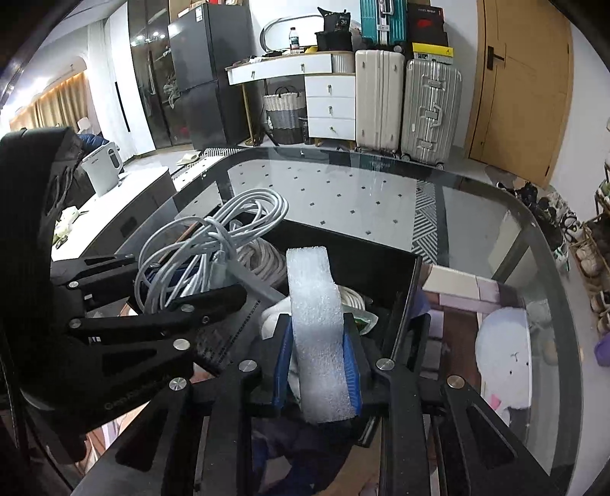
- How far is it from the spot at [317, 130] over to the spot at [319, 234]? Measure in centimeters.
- Approximately 163.6 centimeters
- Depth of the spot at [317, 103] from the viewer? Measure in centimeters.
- Approximately 132.8 centimeters
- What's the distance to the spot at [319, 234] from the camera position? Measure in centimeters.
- Approximately 16.6 centimeters
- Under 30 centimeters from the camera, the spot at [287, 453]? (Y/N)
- Y
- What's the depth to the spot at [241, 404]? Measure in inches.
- Approximately 2.4 inches
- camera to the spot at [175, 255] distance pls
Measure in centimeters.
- Approximately 11.6 centimeters
